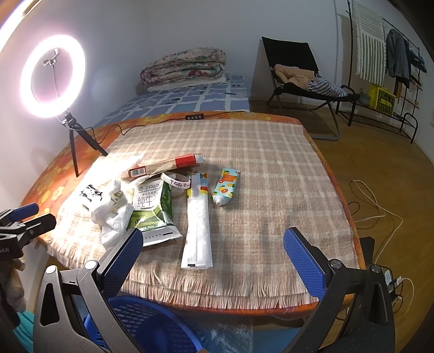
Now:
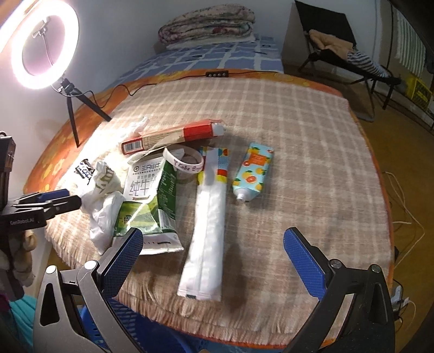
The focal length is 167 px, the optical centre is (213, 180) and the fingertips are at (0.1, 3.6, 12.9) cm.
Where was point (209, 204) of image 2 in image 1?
[197, 207]
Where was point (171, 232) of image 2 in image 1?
[173, 225]
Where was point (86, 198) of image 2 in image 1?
[101, 210]
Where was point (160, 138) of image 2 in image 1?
[159, 166]
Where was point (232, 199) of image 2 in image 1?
[212, 205]
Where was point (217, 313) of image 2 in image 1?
[212, 285]
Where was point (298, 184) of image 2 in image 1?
[259, 191]
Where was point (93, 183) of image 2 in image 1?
[108, 197]
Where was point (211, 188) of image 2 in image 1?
[198, 198]
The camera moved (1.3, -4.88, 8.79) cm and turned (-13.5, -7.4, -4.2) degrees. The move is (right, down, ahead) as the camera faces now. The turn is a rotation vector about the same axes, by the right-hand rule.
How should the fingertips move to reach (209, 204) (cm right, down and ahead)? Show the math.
In image 1: (197, 207)
Lens distortion: small
Corrected for the turn = (197, 207) rotated by (13.5, 7.4, 4.2) degrees = (218, 167)
Parallax in y = 167 − 204 = -37 px
Pixels from centre = 167 − 180 = -13 px
Depth = (focal length × move down − pixels from centre × move ahead) ÷ parallax = (167 × (-4.88) − (-13) × 8.79) ÷ (-37) = (-814.96 − (-114.27)) ÷ (-37) = -700.69 ÷ (-37) = 18.9 cm
Right of the camera = (x − centre x) × depth ÷ focal length = (209 − 213) × 18.9 ÷ 167 = -0.5 cm
Down from the camera = (y − centre y) × depth ÷ focal length = (204 − 180) × 18.9 ÷ 167 = 2.7 cm
From the fingertips = (right, down, depth) − fingertips = (-0.5, 2.7, 18.9) − (0.1, 3.6, 12.9) = (-0.6, -0.9, 6.0) cm
Between the fingers? no
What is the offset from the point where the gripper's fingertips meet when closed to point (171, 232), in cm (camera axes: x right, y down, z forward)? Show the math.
In image 1: (173, 225)
Lens distortion: small
Corrected for the turn = (173, 225) rotated by (13.5, 7.4, 4.2) degrees = (195, 182)
Parallax in y = 182 − 232 = -50 px
Pixels from centre = 182 − 180 = 2 px
Depth = (focal length × move down − pixels from centre × move ahead) ÷ parallax = (167 × (-4.88) − 2 × 8.79) ÷ (-50) = (-814.96 − 17.58) ÷ (-50) = -832.54 ÷ (-50) = 16.7 cm
Right of the camera ≈ -4.5 cm
Down from the camera ≈ 5.5 cm
From the fingertips = (right, down, depth) − fingertips = (-4.5, 5.5, 16.7) − (0.1, 3.6, 12.9) = (-4.6, 1.9, 3.8) cm
Between the fingers? no
